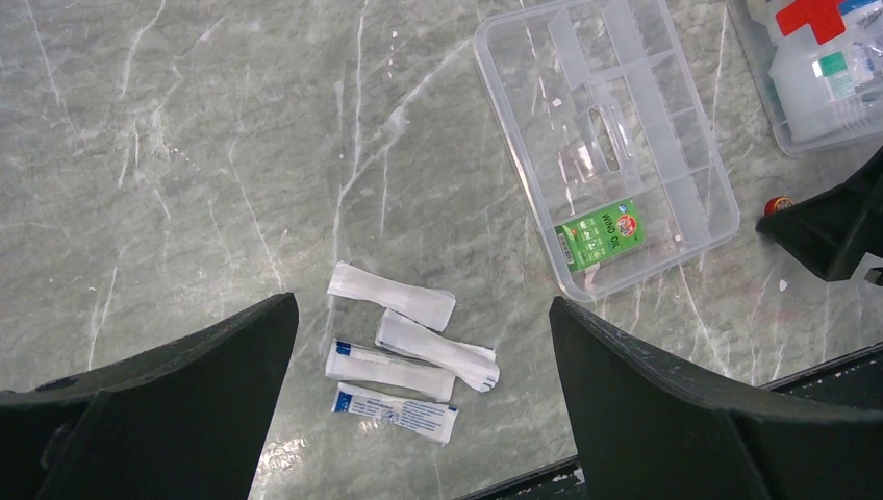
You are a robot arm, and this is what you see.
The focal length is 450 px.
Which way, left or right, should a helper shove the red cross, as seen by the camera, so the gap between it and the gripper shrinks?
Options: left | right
left
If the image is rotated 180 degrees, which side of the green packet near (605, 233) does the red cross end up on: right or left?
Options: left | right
left
